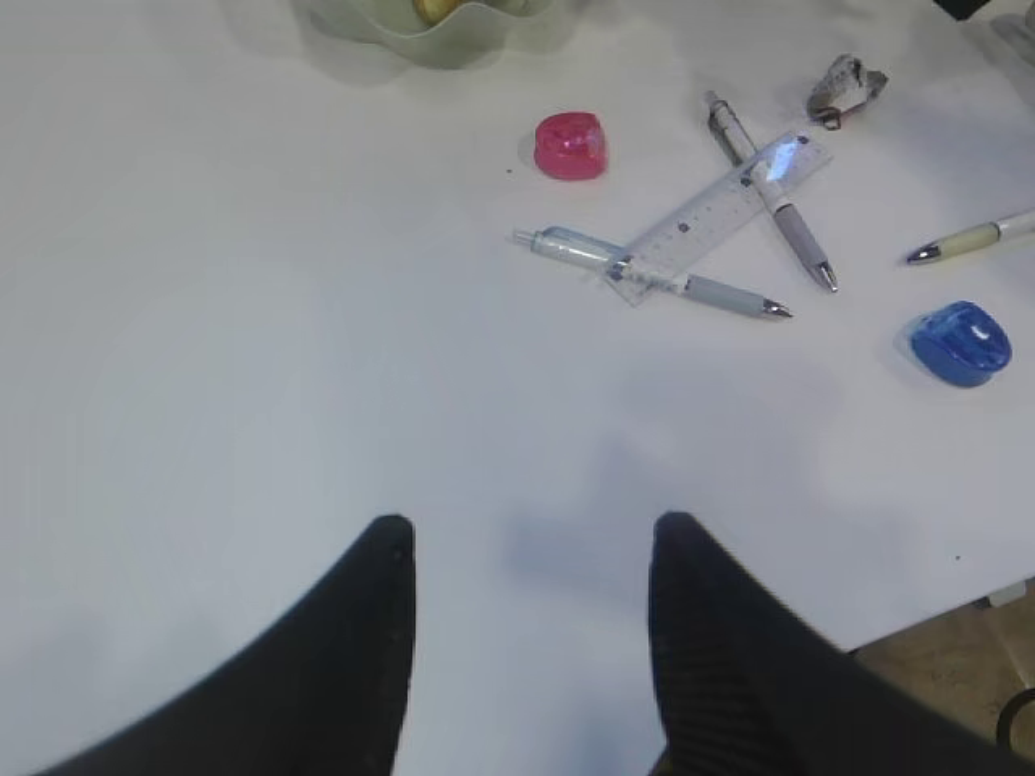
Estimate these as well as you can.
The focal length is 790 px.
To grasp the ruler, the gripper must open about 1.1 inches.
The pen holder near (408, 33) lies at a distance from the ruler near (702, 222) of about 8.5 inches.
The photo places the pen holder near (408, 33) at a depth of 19.2 inches.
